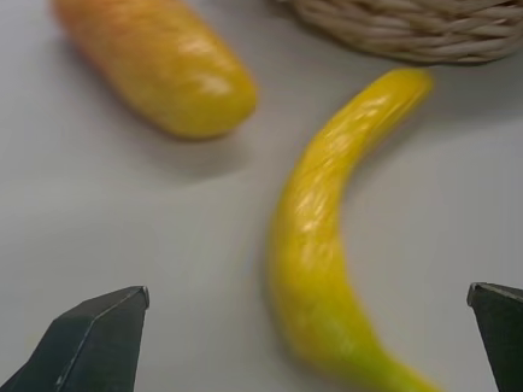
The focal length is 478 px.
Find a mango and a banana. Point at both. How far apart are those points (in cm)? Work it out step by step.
Mango: pixel (159, 54), depth ~ 19.1 cm
Banana: pixel (321, 252), depth ~ 16.1 cm
Offset in the image plane ~ 10.1 cm
Depth offset = 19.1 - 16.1 = 3.0 cm
Distance = sqrt(offset in the image plane**2 + depth offset**2) = sqrt(10.1**2 + 3.0**2) = 10.5 cm
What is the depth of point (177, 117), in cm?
19.6
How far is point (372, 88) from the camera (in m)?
0.21
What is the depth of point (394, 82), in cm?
20.7
